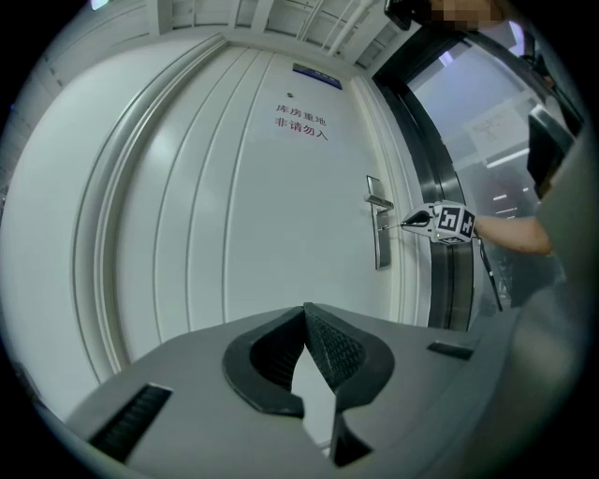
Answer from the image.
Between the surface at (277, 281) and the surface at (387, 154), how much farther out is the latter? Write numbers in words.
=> Twenty centimetres.
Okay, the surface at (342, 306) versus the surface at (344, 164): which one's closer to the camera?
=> The surface at (342, 306).
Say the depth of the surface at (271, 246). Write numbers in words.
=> Thirty-one centimetres.
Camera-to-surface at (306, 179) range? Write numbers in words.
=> Thirty-seven centimetres.
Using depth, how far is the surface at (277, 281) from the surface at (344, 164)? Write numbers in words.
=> Forty-two centimetres.
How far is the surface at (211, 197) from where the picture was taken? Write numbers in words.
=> Twenty-eight centimetres.
